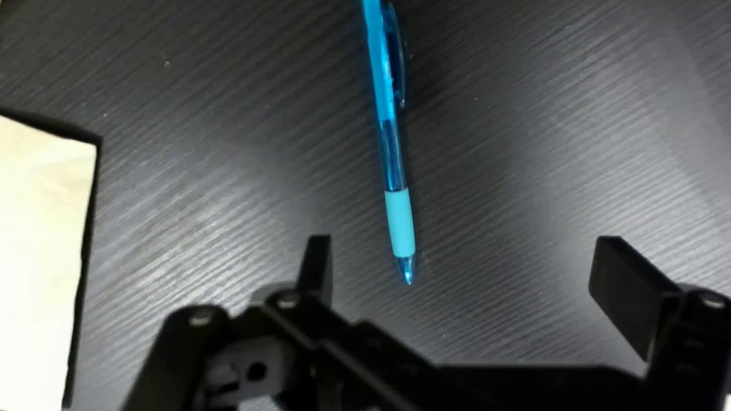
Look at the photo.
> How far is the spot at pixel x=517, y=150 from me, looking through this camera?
21.1 cm
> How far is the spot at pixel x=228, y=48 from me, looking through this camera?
19.7 cm
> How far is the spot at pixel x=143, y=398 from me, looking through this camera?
8.5 cm
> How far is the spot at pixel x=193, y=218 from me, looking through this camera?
22.7 cm
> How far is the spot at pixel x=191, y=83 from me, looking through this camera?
20.3 cm
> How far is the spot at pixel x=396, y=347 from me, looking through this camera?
9.2 cm
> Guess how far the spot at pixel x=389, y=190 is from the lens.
21.3 cm
